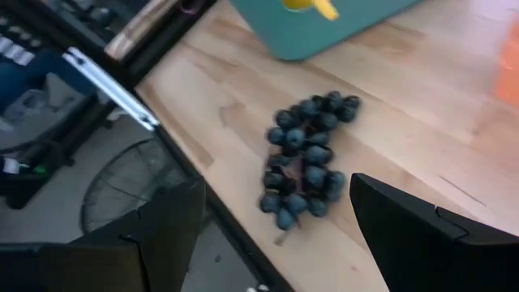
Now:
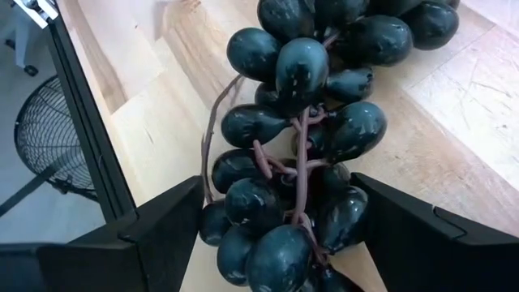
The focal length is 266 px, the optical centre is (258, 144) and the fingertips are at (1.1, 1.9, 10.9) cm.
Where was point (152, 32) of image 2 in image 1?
[221, 124]
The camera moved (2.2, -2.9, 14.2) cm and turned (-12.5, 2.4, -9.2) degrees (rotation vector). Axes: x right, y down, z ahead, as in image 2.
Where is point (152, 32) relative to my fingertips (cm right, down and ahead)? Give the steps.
Same point in image 1: (221, 124)
Lens distortion: small
Without the rotation = (221, 124) rotated by (12.5, -2.4, 9.2) degrees = (216, 57)
Disparity in x = 216 - 152 = 64 px
Pixels from centre = 216 - 258 = -42 px
Depth = (focal length * move right - pixels from centre * move ahead) / disparity = (266 * 2.2 - (-42) * 14.2) / 64 = (585.2 - (-596.4)) / 64 = 1181.6 / 64 = 18.5 cm
Right of the camera = (x - centre x) * depth / focal length = (152 - 258) * 18.5 / 266 = -7.4 cm
Down from the camera = (y - centre y) * depth / focal length = (32 - 144) * 18.5 / 266 = -7.8 cm
Offset = (right, down, depth) - fingertips = (-7.4, -7.8, 18.5) - (1.1, 1.9, 10.9) = (-8.5, -9.7, 7.6) cm
If I closed now, would that point be between the fingertips? no
